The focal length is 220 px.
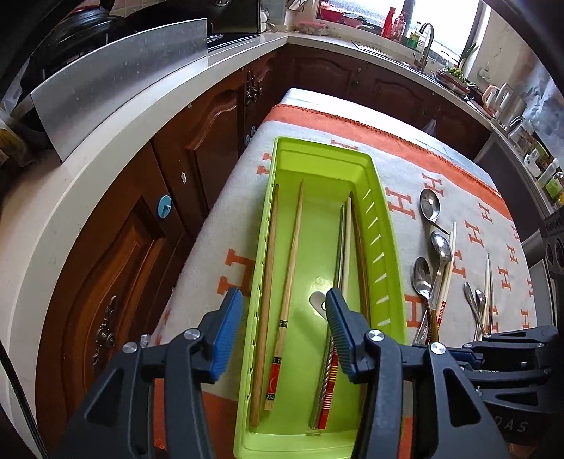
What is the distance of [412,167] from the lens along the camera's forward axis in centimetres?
31.7

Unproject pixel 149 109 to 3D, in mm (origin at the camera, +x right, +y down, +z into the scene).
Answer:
(-140, -139, 169)

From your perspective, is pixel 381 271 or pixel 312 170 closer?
pixel 381 271

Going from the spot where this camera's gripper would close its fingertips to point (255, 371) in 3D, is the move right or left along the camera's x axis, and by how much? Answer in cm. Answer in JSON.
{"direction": "left", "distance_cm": 2.0}

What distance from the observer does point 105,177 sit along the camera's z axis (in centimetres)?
14.5

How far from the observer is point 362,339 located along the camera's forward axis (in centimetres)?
7.6

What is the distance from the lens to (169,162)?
0.277m

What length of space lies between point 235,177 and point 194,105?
0.540 feet

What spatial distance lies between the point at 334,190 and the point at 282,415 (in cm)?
24.4

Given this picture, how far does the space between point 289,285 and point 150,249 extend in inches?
9.65

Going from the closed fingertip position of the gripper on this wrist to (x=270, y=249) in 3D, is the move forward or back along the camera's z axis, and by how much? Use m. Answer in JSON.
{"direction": "forward", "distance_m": 0.067}

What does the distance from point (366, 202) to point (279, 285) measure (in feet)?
0.442

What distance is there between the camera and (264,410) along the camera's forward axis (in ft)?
0.431

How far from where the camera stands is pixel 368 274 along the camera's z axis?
0.201 meters

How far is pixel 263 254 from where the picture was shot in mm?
161

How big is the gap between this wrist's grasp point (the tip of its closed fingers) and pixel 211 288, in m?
0.080

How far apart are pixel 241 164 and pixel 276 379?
245 mm

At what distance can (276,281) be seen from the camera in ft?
0.621

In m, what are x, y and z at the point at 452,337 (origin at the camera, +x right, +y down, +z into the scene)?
(0.200, 0.114, 0.173)

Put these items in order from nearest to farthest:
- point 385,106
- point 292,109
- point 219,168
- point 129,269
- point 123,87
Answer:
1. point 123,87
2. point 129,269
3. point 292,109
4. point 219,168
5. point 385,106

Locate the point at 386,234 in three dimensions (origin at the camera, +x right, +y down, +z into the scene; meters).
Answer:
(0.097, -0.004, 0.183)

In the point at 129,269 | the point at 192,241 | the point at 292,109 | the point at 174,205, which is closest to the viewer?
the point at 129,269

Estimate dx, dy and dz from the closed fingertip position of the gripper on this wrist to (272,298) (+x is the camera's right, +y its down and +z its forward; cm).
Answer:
(-0.7, 1.5, 5.1)

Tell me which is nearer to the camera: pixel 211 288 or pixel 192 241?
pixel 211 288

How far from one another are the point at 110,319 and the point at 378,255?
32.6 cm

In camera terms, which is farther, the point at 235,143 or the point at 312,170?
the point at 235,143

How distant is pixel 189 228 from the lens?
0.411 m
